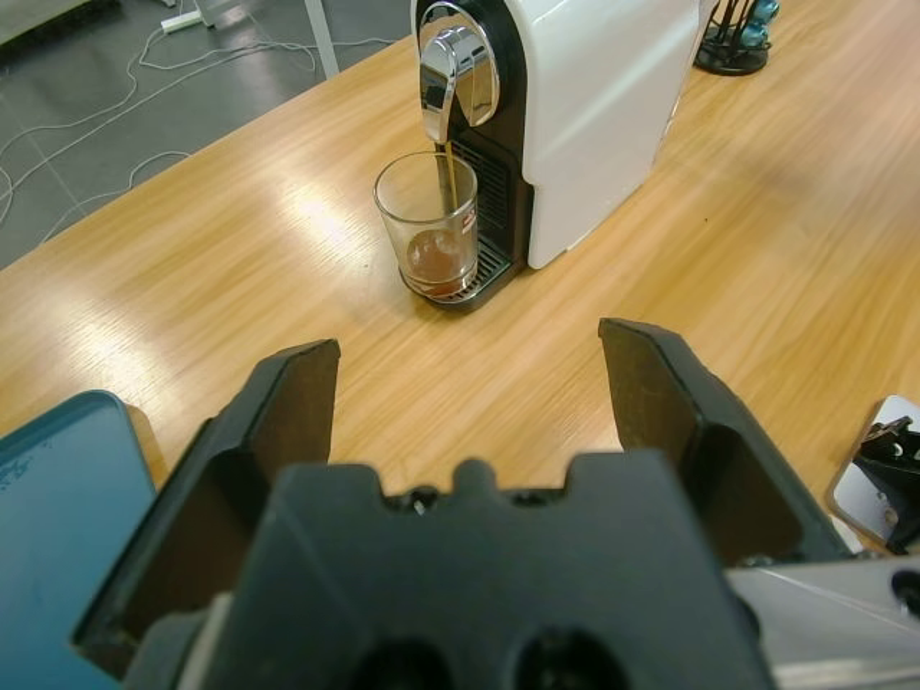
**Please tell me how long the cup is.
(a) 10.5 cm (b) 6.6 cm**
a

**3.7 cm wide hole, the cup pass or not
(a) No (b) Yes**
a

